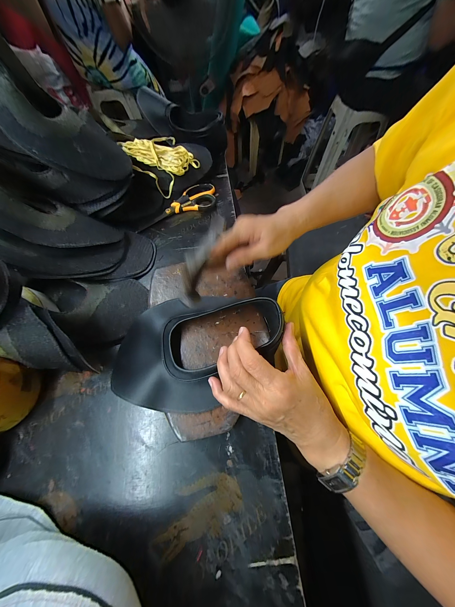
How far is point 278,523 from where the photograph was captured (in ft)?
0.734

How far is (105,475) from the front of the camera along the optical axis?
25.1 centimetres

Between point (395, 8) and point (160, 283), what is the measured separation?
1219 millimetres

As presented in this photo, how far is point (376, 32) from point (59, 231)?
1.269 metres

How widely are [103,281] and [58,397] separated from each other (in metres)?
0.188

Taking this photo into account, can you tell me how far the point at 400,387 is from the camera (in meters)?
0.162

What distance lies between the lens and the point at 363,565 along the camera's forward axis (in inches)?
13.75

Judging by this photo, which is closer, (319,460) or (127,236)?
(319,460)

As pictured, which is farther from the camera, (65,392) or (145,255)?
(145,255)

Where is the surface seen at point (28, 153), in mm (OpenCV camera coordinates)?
(-287, -217, 291)

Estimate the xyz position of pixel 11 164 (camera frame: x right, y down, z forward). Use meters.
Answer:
(-0.308, -0.198, 0.287)

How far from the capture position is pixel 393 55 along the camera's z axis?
2.562 feet

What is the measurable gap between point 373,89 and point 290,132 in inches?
19.04

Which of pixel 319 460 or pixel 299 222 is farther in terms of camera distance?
pixel 299 222

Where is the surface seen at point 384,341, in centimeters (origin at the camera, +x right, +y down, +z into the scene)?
(14.1, 3.5, 18.1)

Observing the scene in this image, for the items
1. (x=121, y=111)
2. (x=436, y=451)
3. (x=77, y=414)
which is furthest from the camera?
(x=121, y=111)

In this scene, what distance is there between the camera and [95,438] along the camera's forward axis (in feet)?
0.882

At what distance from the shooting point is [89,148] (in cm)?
31.7

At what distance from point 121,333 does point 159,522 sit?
242mm

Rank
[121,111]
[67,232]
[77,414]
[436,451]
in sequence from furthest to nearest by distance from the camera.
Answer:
[121,111] → [67,232] → [77,414] → [436,451]

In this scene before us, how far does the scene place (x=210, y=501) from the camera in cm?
23.6

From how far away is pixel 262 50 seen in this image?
1008 mm

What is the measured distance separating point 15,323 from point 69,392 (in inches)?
4.98
